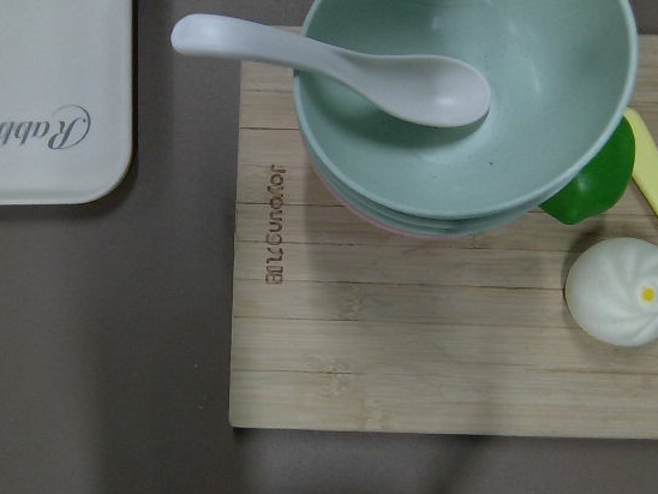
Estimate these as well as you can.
Operator: Judge whether the surface at (432,435) lies more than 500 mm away from the camera. Reply YES or NO.
Robot: NO
Operator: I need to know which of the surface at (37,486) and the surface at (370,171) is farther from the camera.
Robot: The surface at (37,486)
Operator: Please give distance of the surface at (432,435) from the surface at (37,486). [millimetres]
Robot: 241 mm
